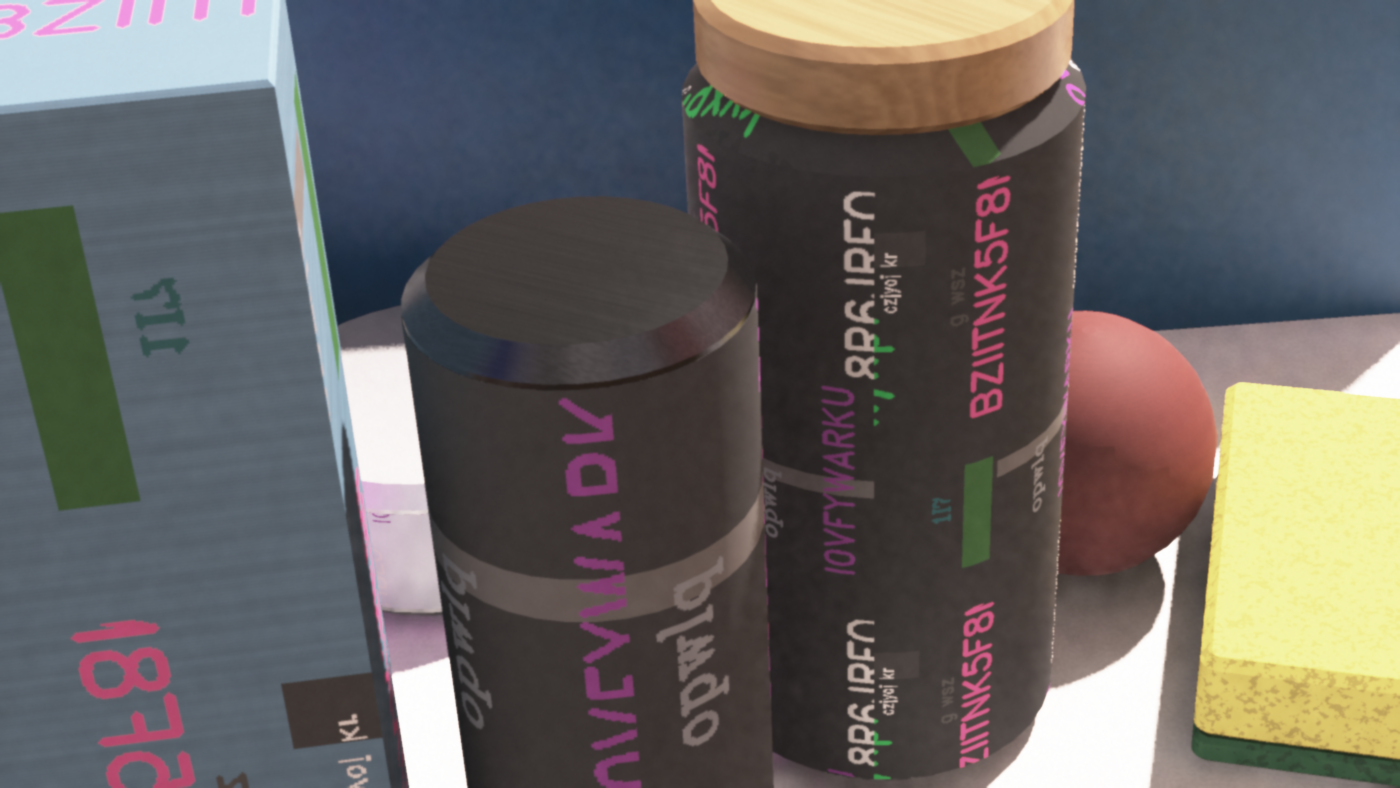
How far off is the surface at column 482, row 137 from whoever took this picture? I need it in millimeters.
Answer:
505 mm
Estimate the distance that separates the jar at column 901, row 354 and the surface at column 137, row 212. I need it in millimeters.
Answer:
133 mm
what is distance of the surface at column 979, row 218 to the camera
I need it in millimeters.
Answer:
341 mm
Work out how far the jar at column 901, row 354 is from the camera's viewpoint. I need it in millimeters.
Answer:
352 mm
